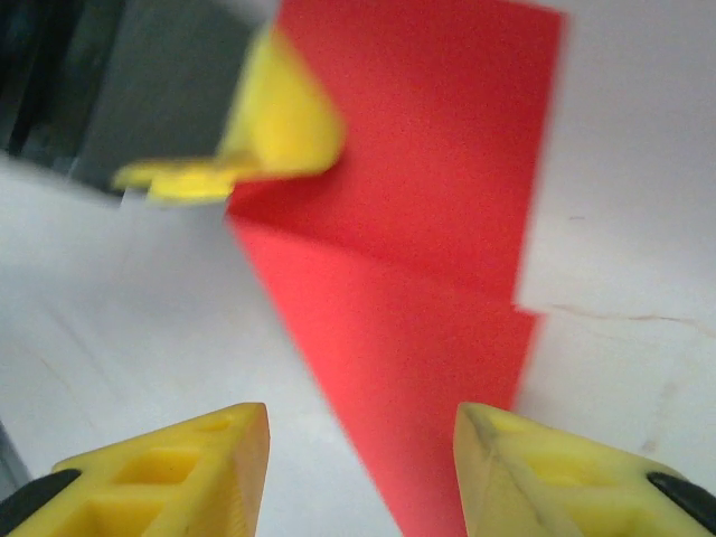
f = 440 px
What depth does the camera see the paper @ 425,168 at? approx. 15.2 centimetres
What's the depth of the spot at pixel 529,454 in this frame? approx. 7.0 centimetres
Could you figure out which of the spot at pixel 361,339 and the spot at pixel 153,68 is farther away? the spot at pixel 361,339
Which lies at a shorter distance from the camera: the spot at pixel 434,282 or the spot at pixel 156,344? the spot at pixel 434,282
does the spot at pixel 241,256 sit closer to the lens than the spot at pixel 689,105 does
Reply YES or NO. NO
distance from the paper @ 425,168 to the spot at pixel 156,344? approx. 16.3 centimetres
